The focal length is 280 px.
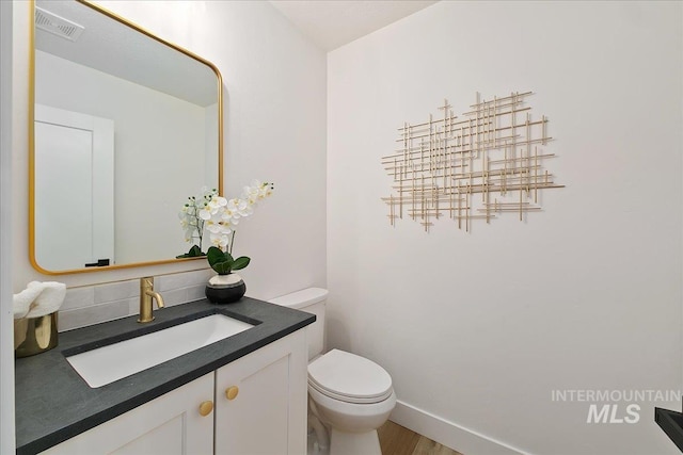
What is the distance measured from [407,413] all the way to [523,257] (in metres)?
1.15

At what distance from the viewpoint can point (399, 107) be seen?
1750mm

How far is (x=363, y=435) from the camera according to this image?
1370 millimetres

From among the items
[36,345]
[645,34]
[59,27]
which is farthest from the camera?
[645,34]

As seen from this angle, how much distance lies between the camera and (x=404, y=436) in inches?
65.4

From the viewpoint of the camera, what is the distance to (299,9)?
166cm

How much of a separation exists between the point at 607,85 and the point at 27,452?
2.05m

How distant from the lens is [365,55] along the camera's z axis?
189cm

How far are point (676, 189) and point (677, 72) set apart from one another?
0.44m

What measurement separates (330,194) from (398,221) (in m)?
0.57

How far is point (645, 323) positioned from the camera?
44.9 inches

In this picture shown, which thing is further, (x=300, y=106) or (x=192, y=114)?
(x=300, y=106)

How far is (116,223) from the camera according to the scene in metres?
1.07

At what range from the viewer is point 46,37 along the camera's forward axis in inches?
36.1

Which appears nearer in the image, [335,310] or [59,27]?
[59,27]

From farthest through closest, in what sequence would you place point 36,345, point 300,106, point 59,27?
point 300,106 → point 59,27 → point 36,345

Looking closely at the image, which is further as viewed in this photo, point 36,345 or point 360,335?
point 360,335

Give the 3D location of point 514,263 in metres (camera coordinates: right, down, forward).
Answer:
(0.86, 0.18, 1.40)

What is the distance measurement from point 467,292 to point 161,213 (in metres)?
1.53

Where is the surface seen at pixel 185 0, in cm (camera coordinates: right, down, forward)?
(-69, -100, 125)

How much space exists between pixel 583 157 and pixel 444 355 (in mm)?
1195

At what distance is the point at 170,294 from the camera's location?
47.1 inches

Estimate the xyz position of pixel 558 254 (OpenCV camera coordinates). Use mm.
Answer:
(996, 122, 1300)
